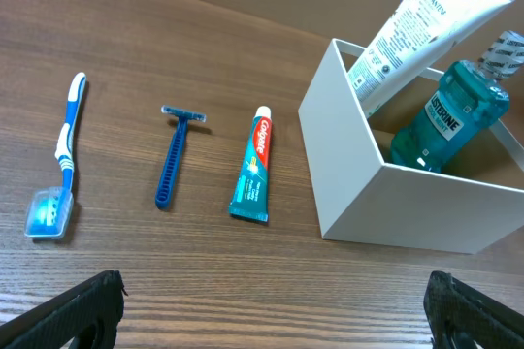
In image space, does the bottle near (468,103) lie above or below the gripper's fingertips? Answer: Above
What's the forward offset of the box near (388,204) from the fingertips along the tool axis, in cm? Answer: 14.3 cm
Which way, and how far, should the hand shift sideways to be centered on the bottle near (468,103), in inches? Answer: 7.4 in right
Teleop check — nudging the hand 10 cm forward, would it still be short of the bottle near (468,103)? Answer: Yes
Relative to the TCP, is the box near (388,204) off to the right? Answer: Yes
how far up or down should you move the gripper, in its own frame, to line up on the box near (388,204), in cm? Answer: 5.8 cm down
